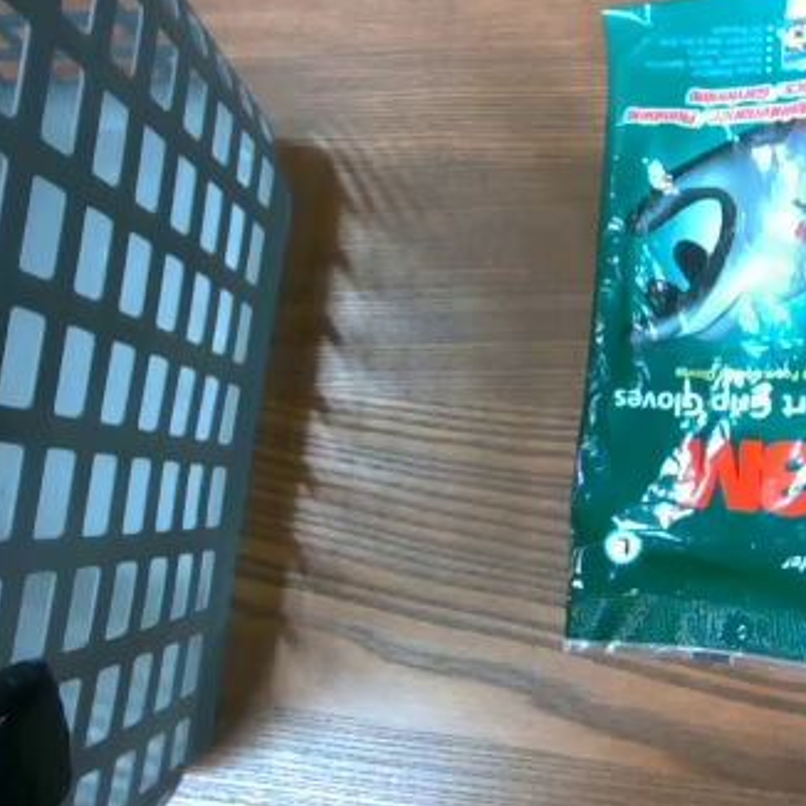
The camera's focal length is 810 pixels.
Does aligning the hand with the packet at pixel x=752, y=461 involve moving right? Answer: yes
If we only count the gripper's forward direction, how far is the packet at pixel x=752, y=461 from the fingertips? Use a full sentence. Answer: The axial distance from the jaws to the packet at pixel x=752, y=461 is 22.0 cm.
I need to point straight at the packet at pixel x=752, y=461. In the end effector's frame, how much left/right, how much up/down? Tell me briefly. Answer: You'd move 12.3 cm to the right and 8.8 cm down.
